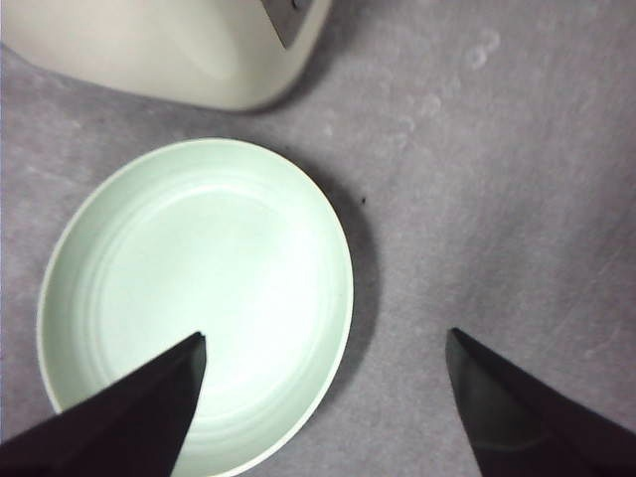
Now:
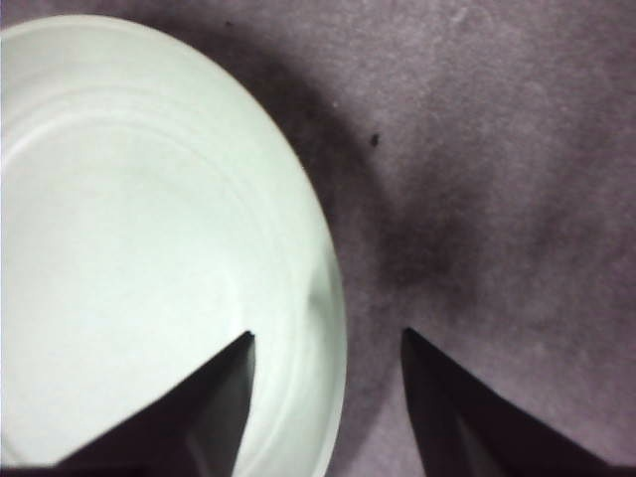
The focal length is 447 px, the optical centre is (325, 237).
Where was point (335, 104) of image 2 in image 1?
[342, 184]
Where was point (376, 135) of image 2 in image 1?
[364, 198]
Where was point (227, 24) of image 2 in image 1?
[286, 147]
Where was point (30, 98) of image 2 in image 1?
[176, 180]
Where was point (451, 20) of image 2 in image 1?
[399, 146]
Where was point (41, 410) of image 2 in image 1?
hidden
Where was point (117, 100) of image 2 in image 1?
[225, 182]
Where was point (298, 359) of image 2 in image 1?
[323, 311]
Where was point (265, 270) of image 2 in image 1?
[304, 266]
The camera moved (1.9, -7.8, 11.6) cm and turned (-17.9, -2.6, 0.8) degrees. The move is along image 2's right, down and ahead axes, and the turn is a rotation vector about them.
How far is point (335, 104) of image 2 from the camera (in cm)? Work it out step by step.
In image 1: (342, 184)
Lens distortion: small
With the camera's turn undone = (342, 184) rotated by (17.9, 2.6, -0.8) degrees = (363, 31)
Parallax in y = 31 - 104 = -73 px
Pixels from centre = 31 - 237 = -206 px
Depth = (focal length * move down - pixels from centre * move ahead) / parallax = (447 * (-7.8) - (-206) * 11.6) / (-73) = (-3486.6 - (-2389.6)) / (-73) = -1097 / (-73) = 15.0 cm
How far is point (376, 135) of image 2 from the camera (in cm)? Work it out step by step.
In image 1: (364, 198)
Lens distortion: small
With the camera's turn undone = (364, 198) rotated by (17.9, 2.6, -0.8) degrees = (387, 47)
Parallax in y = 47 - 135 = -88 px
Pixels from centre = 47 - 237 = -190 px
Depth = (focal length * move down - pixels from centre * move ahead) / parallax = (447 * (-7.8) - (-190) * 11.6) / (-88) = (-3486.6 - (-2204)) / (-88) = -1282.6 / (-88) = 14.6 cm
